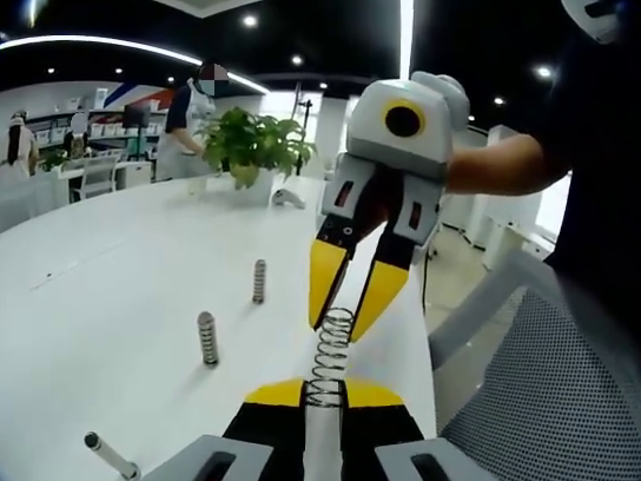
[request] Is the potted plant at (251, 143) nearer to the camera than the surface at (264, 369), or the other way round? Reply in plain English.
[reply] Weighing the surface at (264, 369) against the potted plant at (251, 143) for camera distance, the nearer is the surface at (264, 369).
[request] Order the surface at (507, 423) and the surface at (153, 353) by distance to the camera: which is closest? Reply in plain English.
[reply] Comparing the surface at (507, 423) with the surface at (153, 353), the nearer to the camera is the surface at (507, 423).
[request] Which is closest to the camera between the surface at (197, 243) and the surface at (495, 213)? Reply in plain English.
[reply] Of the surface at (197, 243) and the surface at (495, 213), the shallower in depth is the surface at (197, 243).
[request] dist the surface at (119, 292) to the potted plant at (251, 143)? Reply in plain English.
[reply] The straight-line distance between the surface at (119, 292) and the potted plant at (251, 143) is 59 cm.
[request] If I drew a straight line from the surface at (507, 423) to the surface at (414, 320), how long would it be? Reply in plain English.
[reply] Straight-line distance, the surface at (507, 423) to the surface at (414, 320): 21 cm.
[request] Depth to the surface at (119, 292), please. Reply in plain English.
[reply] From the viewpoint of this photo, the surface at (119, 292) is 26 cm away.
